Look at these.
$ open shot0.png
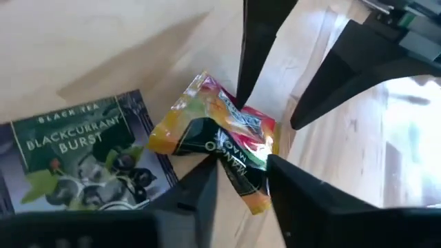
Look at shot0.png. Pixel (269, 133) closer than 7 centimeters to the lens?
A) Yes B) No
B
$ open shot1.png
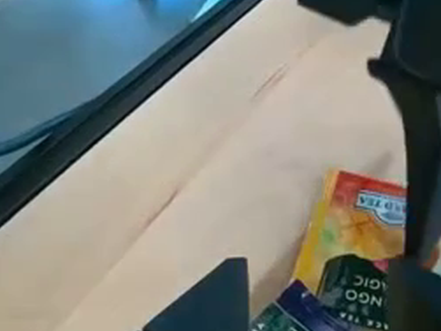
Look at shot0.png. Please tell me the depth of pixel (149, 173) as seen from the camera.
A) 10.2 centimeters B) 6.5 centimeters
A
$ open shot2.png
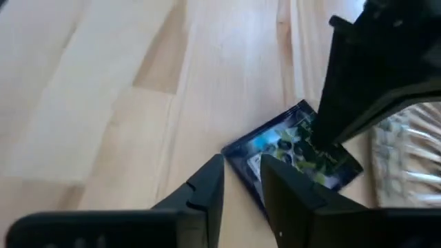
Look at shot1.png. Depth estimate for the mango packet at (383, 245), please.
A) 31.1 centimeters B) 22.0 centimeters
B
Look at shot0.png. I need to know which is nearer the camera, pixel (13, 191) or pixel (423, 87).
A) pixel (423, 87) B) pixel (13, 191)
B
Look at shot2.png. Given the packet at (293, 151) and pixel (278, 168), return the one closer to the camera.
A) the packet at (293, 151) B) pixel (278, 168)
B
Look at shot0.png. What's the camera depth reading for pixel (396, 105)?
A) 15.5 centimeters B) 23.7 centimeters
B
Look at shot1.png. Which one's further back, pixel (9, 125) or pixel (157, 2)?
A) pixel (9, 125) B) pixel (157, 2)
B
